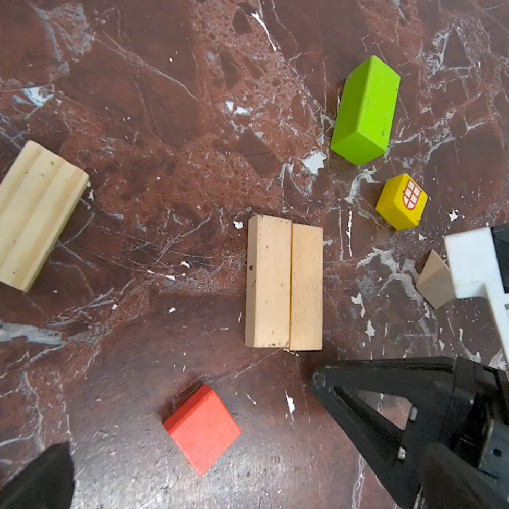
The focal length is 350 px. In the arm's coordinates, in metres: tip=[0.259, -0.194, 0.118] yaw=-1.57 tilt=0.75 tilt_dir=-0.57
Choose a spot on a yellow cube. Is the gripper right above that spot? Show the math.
Yellow cube: pixel (404, 198)
Going straight down, the gripper lands at: (155, 393)
Error right in the image ≈ 0.177 m
Error up in the image ≈ 0.123 m
Image right, in the arm's axes = (cos(yaw), sin(yaw)) = (cos(-1.57), sin(-1.57)) = (0.001, -1.000)
Image up, in the arm's axes = (-sin(yaw), cos(yaw)) = (1.000, 0.001)
Move = error right · image right + error up · image up = 0.177 · (0.001, -1.000) + 0.123 · (1.000, 0.001) = (0.123, -0.177) m
Goal = tip + move = (0.259, -0.194) + (0.123, -0.177) = (0.382, -0.371) m
Distance to move = √(0.123² + (-0.177)²) = 0.216 m
Lined up (within 0.02 m)? 0.216 ≥ 0.02, so no
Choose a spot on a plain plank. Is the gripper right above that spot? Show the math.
Plain plank: pixel (306, 235)
Going straight down, the gripper lands at: (155, 393)
Error right in the image ≈ 0.091 m
Error up in the image ≈ 0.088 m
Image right, in the arm's axes = (cos(yaw), sin(yaw)) = (cos(-1.57), sin(-1.57)) = (0.001, -1.000)
Image up, in the arm's axes = (-sin(yaw), cos(yaw)) = (1.000, 0.001)
Move = error right · image right + error up · image up = 0.091 · (0.001, -1.000) + 0.088 · (1.000, 0.001) = (0.088, -0.091) m
Goal = tip + move = (0.259, -0.194) + (0.088, -0.091) = (0.347, -0.285) m
Distance to move = √(0.088² + (-0.091)²) = 0.127 m
Lined up (within 0.02 m)? 0.127 ≥ 0.02, so no
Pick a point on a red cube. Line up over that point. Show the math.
Red cube: pixel (202, 427)
Going straight down, the gripper lands at: (155, 393)
Error right in the image ≈ 0.022 m
Error up in the image ≈ -0.016 m
Image right, in the arm's axes = (cos(yaw), sin(yaw)) = (cos(-1.57), sin(-1.57)) = (0.001, -1.000)
Image up, in the arm's axes = (-sin(yaw), cos(yaw)) = (1.000, 0.001)
Move = error right · image right + error up · image up = 0.022 · (0.001, -1.000) + (-0.016) · (1.000, 0.001) = (-0.016, -0.022) m
Goal = tip + move = (0.259, -0.194) + (-0.016, -0.022) = (0.243, -0.216) m
Distance to move = √((-0.016)² + (-0.022)²) = 0.027 m
Lined up already (within 0.02 m)? 0.027 ≥ 0.02, so no
